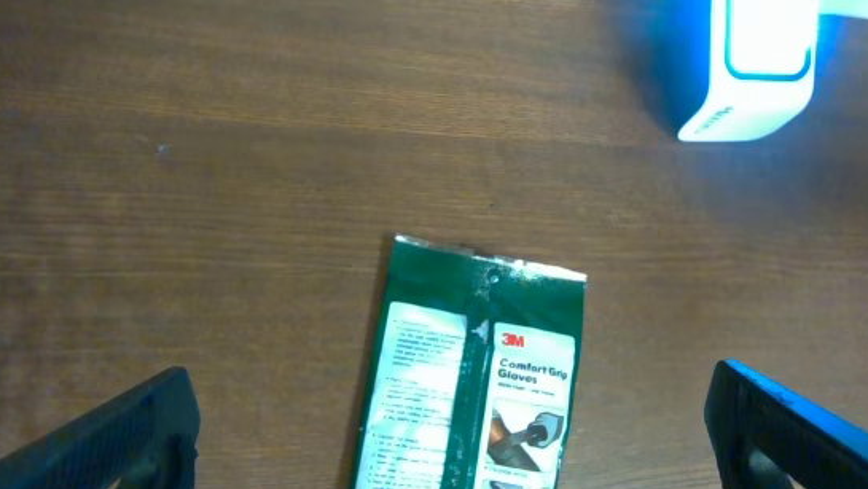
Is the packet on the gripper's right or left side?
right
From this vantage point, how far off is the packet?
about 34.1cm
